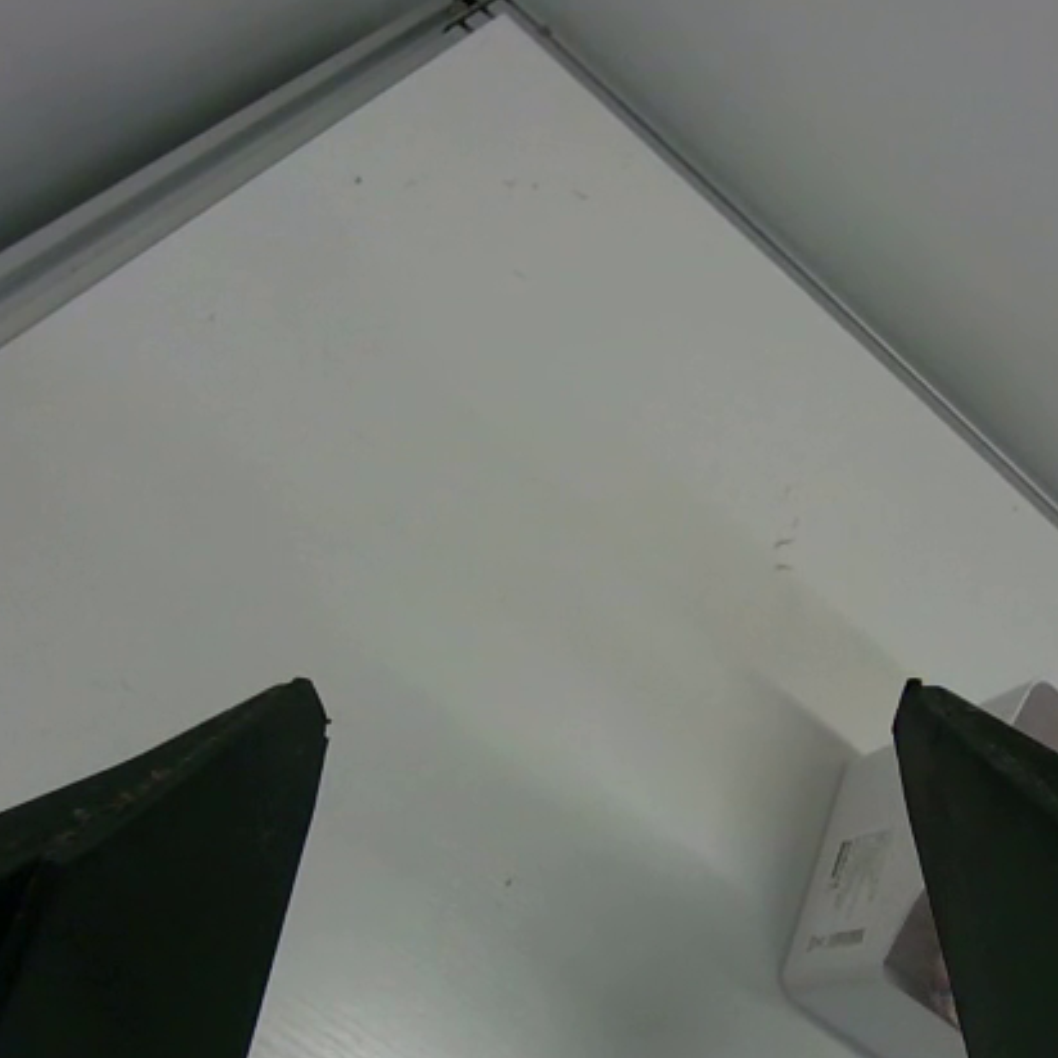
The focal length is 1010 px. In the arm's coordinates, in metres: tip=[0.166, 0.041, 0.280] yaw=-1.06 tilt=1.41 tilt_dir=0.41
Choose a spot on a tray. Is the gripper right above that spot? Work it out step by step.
Tray: at (861, 907)
Where the gripper would land: (207, 965)
Offset right in the image: about 0.270 m
Offset up in the image: about 0.038 m
Image right, in the arm's axes = (cos(yaw), sin(yaw)) = (cos(-1.06), sin(-1.06)) = (0.489, -0.872)
Image up, in the arm's axes = (-sin(yaw), cos(yaw)) = (0.872, 0.489)
Move = offset right * image right + offset up * image up = 0.270 * (0.489, -0.872) + 0.038 * (0.872, 0.489) = (0.165, -0.217) m
Goal = tip + move = (0.166, 0.041) + (0.165, -0.217) = (0.331, -0.176) m
Distance to move = sqrt(0.165^2 + (-0.217)^2) = 0.273 m
Lined up (within 0.02 m)? 0.273 >= 0.02, so no
